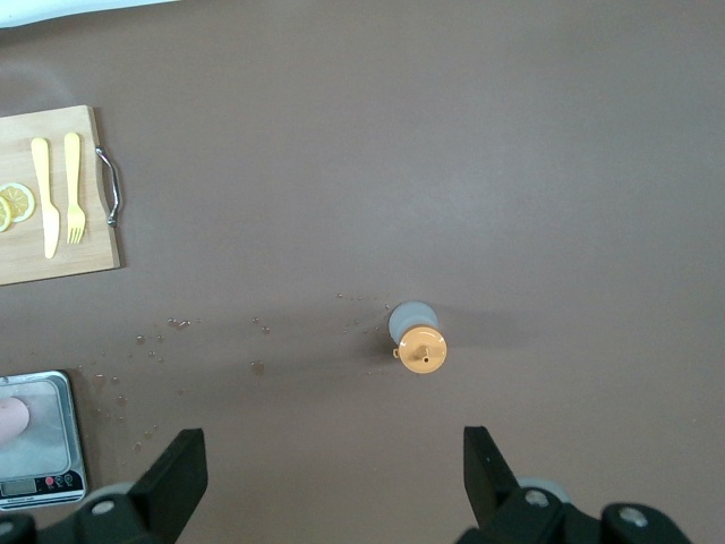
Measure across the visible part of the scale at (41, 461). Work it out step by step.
Physical size ≈ 20.1 cm
Edges: (28, 374), (44, 504)
Size in pixels = sqrt((44 - 28)^2 + (504 - 374)^2) = 131 px
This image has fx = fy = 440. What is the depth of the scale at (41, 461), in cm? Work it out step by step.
Distance from the camera = focal length * physical size / size in pixels = 440 * 20.1 / 131 = 67.5 cm
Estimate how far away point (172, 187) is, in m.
0.648
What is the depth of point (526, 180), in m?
0.625
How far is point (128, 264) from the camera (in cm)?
65.7
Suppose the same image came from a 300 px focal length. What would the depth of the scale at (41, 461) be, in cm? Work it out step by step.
Distance from the camera = focal length * physical size / size in pixels = 300 * 20.1 / 131 = 46.0 cm
